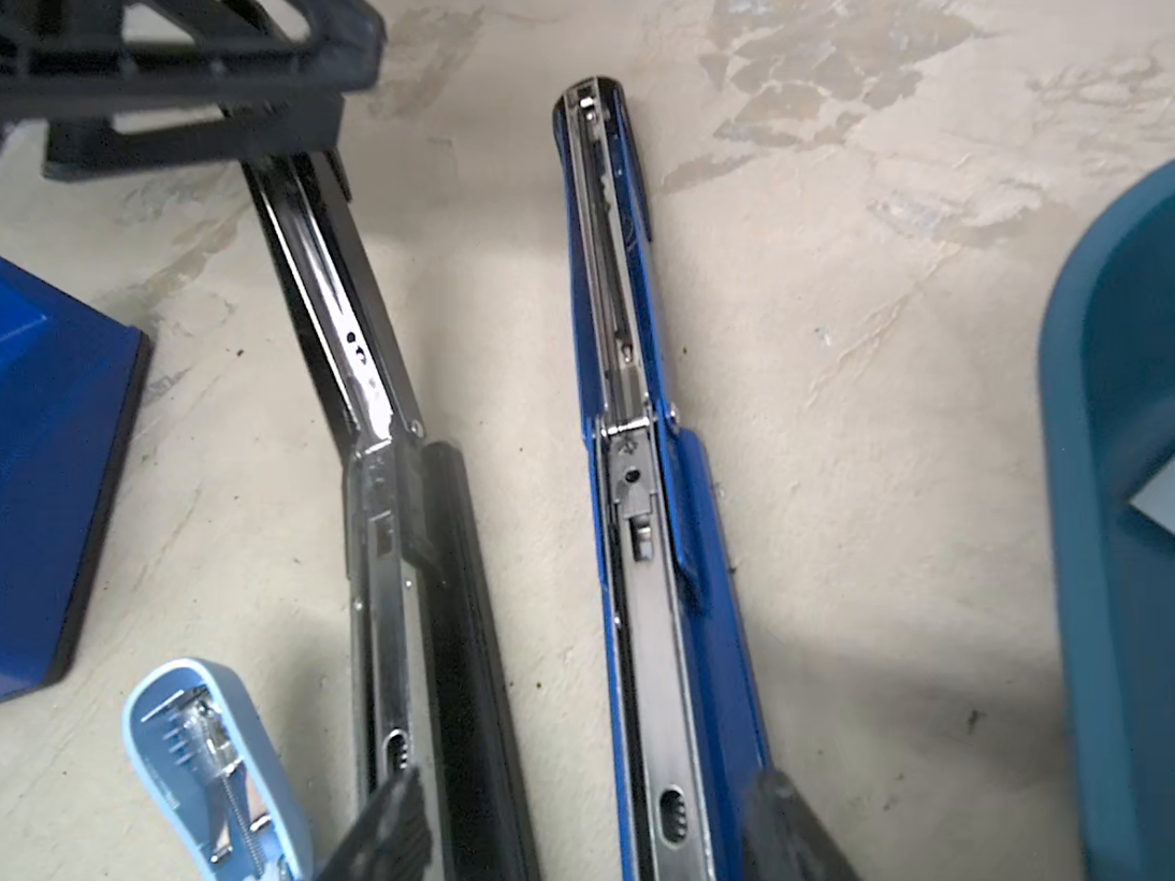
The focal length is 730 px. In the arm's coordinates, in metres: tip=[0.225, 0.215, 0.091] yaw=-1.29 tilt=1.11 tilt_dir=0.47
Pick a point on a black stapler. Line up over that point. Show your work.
Black stapler: pixel (425, 666)
Spot straight below the gripper: (682, 862)
Gap right in the picture: about -0.062 m
Gap up in the picture: about 0.042 m
Picture right, in the arm's axes = (cos(yaw), sin(yaw)) = (cos(-1.29), sin(-1.29)) = (0.277, -0.961)
Picture up, in the arm's axes = (-sin(yaw), cos(yaw)) = (0.961, 0.277)
Move = gap right * picture right + gap up * picture up = -0.062 * (0.277, -0.961) + 0.042 * (0.961, 0.277) = (0.023, 0.071) m
New position = tip + move = (0.225, 0.215) + (0.023, 0.071) = (0.248, 0.286) m
Length of the move = sqrt(0.023^2 + 0.071^2) = 0.075 m
Lined up already (within 0.02 m)? 0.075 >= 0.02, so no
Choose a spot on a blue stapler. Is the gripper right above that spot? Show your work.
Blue stapler: pixel (653, 623)
Spot straight below the gripper: (682, 862)
Gap right in the picture: about -0.002 m
Gap up in the picture: about 0.042 m
Picture right, in the arm's axes = (cos(yaw), sin(yaw)) = (cos(-1.29), sin(-1.29)) = (0.277, -0.961)
Picture up, in the arm's axes = (-sin(yaw), cos(yaw)) = (0.961, 0.277)
Move = gap right * picture right + gap up * picture up = -0.002 * (0.277, -0.961) + 0.042 * (0.961, 0.277) = (0.040, 0.014) m
New position = tip + move = (0.225, 0.215) + (0.040, 0.014) = (0.265, 0.229) m
Length of the move = sqrt(0.040^2 + 0.014^2) = 0.042 m
Lined up (within 0.02 m)? 0.042 >= 0.02, so no
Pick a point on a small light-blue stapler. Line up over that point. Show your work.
Small light-blue stapler: pixel (223, 779)
Spot straight below the gripper: (682, 862)
Gap right in the picture: about -0.121 m
Gap up in the picture: about 0.022 m
Picture right, in the arm's axes = (cos(yaw), sin(yaw)) = (cos(-1.29), sin(-1.29)) = (0.277, -0.961)
Picture up, in the arm's axes = (-sin(yaw), cos(yaw)) = (0.961, 0.277)
Move = gap right * picture right + gap up * picture up = -0.121 * (0.277, -0.961) + 0.022 * (0.961, 0.277) = (-0.012, 0.122) m
New position = tip + move = (0.225, 0.215) + (-0.012, 0.122) = (0.213, 0.337) m
Length of the move = sqrt((-0.012)^2 + 0.122^2) = 0.123 m
Lined up already (within 0.02 m)? 0.123 >= 0.02, so no
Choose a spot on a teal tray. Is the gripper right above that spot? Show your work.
Teal tray: pixel (1072, 443)
Spot straight below the gripper: (682, 862)
Gap right in the picture: about 0.075 m
Gap up in the picture: about 0.045 m
Picture right, in the arm's axes = (cos(yaw), sin(yaw)) = (cos(-1.29), sin(-1.29)) = (0.277, -0.961)
Picture up, in the arm's axes = (-sin(yaw), cos(yaw)) = (0.961, 0.277)
Move = gap right * picture right + gap up * picture up = 0.075 * (0.277, -0.961) + 0.045 * (0.961, 0.277) = (0.064, -0.060) m
New position = tip + move = (0.225, 0.215) + (0.064, -0.060) = (0.289, 0.155) m
Length of the move = sqrt(0.064^2 + (-0.060)^2) = 0.088 m
Lined up (within 0.02 m)? 0.088 >= 0.02, so no
